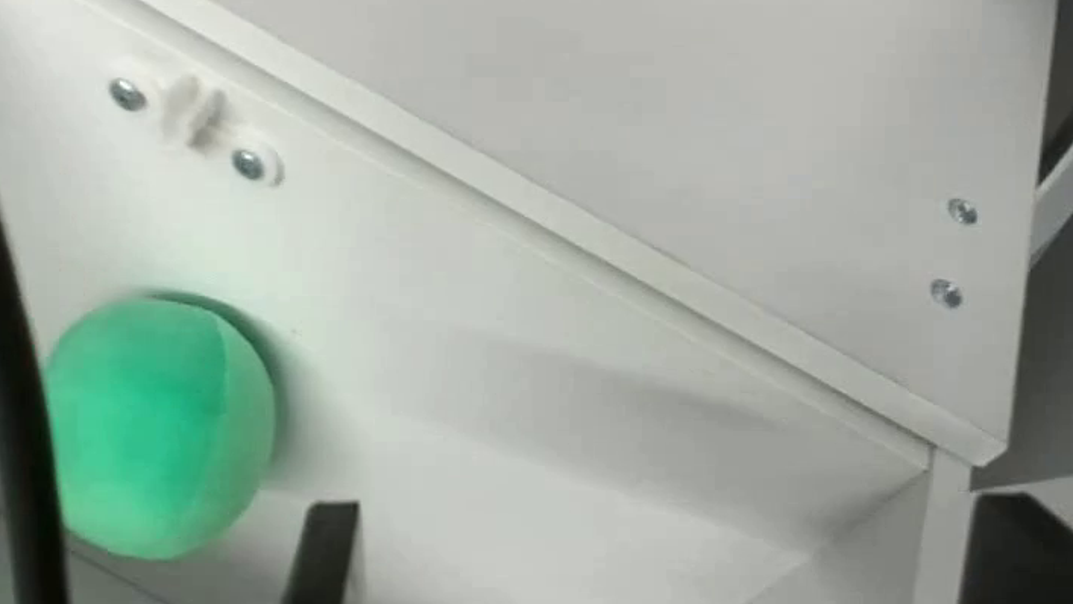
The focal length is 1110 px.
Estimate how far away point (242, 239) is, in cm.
27.1
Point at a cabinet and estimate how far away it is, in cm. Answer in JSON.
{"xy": [472, 383], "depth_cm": 27.7}
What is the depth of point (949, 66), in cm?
30.1
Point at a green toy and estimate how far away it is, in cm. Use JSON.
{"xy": [163, 427], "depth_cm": 26.5}
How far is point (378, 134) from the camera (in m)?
0.235
